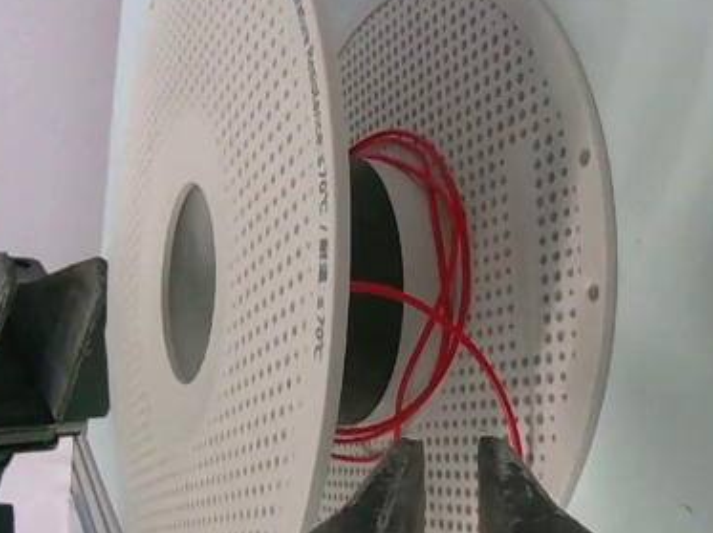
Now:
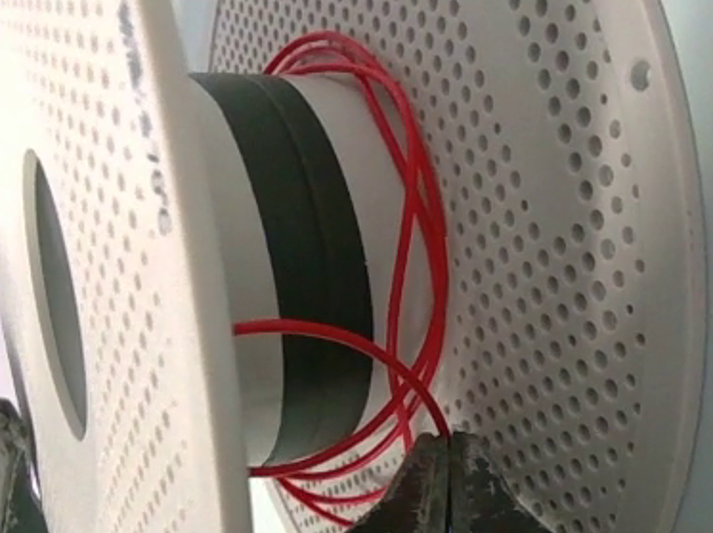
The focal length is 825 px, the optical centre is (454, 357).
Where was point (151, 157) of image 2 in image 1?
[320, 174]
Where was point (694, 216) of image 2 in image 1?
[605, 259]
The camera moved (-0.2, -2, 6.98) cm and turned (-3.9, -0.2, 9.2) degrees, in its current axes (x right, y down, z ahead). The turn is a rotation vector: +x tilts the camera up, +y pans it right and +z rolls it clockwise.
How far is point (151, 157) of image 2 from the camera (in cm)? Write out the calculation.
In image 1: (320, 174)
Lens distortion: small
Corrected for the turn = (320, 174) rotated by (3.9, 0.2, -9.2) degrees = (288, 139)
Disparity in x = 288 - 151 = 137 px
Pixels from centre = 288 - 454 = -166 px
Depth = (focal length * move right - pixels from centre * move ahead) / disparity = (825 * (-0.2) - (-166) * 6.98) / 137 = (-165 - (-1158.68)) / 137 = 993.68 / 137 = 7.3 cm
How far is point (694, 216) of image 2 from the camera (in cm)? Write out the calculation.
In image 1: (605, 259)
Lens distortion: small
Corrected for the turn = (605, 259) rotated by (3.9, 0.2, -9.2) degrees = (587, 178)
Disparity in x = 587 - 694 = -107 px
Pixels from centre = 587 - 454 = 133 px
Depth = (focal length * move right - pixels from centre * move ahead) / disparity = (825 * (-0.2) - 133 * 6.98) / (-107) = (-165 - 928.34) / (-107) = -1093.34 / (-107) = 10.2 cm
